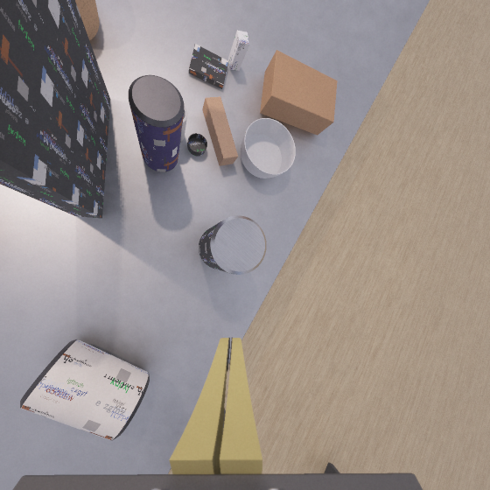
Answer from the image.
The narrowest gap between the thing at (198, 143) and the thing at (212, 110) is 13 millimeters.
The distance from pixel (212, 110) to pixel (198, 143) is 55 millimeters.
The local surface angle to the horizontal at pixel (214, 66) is 0 deg.
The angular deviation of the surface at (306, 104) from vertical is 89 deg.
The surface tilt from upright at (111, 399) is 66 deg.
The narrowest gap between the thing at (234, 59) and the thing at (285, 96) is 50 millimeters.
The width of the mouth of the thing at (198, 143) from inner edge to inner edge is 30 millimeters.
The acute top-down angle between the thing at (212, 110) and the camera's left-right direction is 72 deg.
